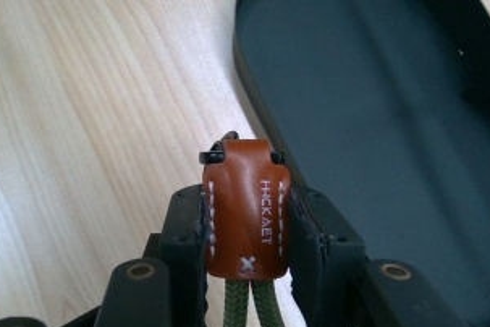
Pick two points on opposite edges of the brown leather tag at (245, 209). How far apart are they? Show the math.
Real span ≈ 2.1 cm
Edges: (206, 209), (288, 209)
Apparent span = 288 - 206 = 82 px
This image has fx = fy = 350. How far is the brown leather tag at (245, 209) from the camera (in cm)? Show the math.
Distance = focal length · real span / apparent span = 350 · 2.1 / 82 = 9.0 cm
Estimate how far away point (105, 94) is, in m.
0.239
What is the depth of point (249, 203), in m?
0.089
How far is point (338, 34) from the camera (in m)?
0.247
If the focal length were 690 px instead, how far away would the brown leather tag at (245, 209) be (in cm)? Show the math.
Distance = focal length · real span / apparent span = 690 · 2.1 / 82 = 17.7 cm
